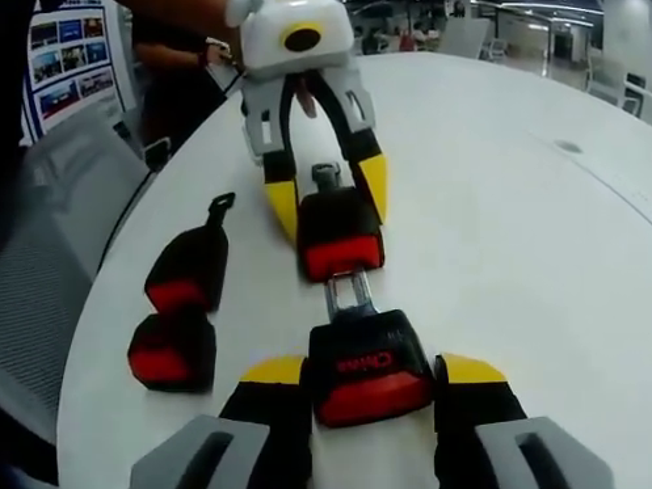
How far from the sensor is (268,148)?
0.619 feet

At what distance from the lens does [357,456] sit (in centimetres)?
9.5

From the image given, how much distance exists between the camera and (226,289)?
19.0 centimetres

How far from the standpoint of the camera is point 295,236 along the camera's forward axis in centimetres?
19.6

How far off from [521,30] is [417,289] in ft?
18.647

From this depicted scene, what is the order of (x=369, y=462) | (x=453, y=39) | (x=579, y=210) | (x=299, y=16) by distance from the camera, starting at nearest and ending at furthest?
(x=369, y=462) → (x=299, y=16) → (x=579, y=210) → (x=453, y=39)

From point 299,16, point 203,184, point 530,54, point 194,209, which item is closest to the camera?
point 299,16

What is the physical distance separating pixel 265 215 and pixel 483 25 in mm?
1566

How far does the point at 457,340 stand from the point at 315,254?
9.5 centimetres

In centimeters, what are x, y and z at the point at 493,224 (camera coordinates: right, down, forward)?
(12.5, -1.5, 18.0)

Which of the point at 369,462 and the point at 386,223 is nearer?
the point at 369,462

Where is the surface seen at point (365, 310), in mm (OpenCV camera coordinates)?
(20, 34, 140)

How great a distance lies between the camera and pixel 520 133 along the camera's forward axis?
295mm

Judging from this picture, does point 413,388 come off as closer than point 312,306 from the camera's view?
Yes

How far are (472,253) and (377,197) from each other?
80mm

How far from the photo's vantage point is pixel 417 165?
0.264 meters

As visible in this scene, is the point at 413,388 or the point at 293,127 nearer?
the point at 413,388

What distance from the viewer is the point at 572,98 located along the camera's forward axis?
0.445 metres

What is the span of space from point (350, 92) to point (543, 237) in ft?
0.602

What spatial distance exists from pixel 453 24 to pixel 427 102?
53.66 inches

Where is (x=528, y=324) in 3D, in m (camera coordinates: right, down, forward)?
(0.109, 0.045, 0.118)

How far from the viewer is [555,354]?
0.099 m

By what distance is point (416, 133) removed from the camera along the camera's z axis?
0.332 metres
